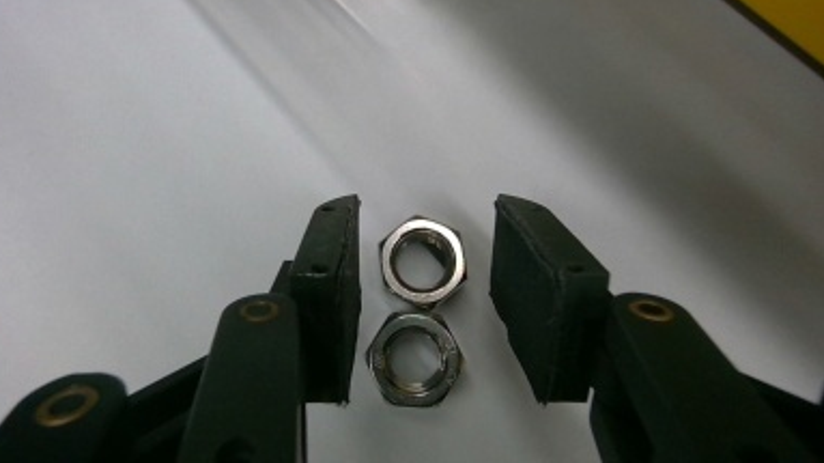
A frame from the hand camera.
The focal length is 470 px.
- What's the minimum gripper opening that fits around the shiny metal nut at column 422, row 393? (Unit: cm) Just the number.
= 2.1
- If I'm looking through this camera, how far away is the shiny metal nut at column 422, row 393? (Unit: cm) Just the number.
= 11.0
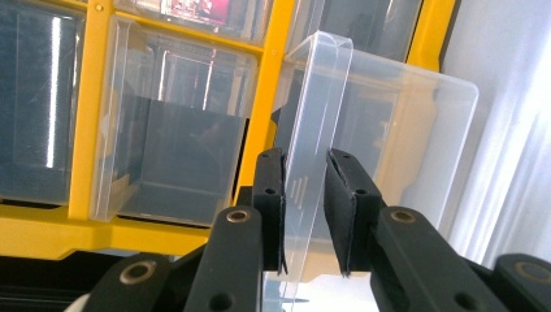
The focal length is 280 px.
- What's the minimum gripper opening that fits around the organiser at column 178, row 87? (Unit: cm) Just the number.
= 8.0
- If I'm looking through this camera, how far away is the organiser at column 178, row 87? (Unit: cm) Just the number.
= 16.9
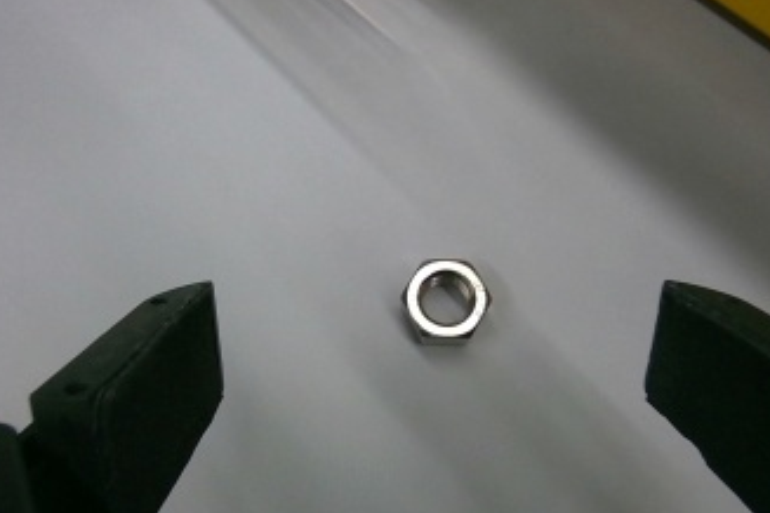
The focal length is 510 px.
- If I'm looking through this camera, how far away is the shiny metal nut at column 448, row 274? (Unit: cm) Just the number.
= 13.6
